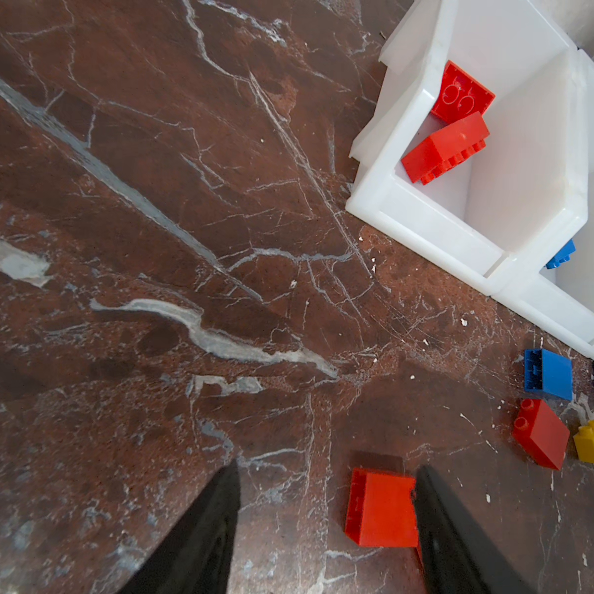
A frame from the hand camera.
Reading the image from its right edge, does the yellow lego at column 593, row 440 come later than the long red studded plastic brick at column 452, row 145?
no
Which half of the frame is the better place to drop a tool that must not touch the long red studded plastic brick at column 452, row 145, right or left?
left
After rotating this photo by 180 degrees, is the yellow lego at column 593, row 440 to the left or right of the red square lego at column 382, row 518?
left
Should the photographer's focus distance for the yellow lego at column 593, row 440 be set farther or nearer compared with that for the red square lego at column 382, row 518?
farther
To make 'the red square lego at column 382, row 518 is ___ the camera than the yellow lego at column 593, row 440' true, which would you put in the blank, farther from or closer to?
closer to
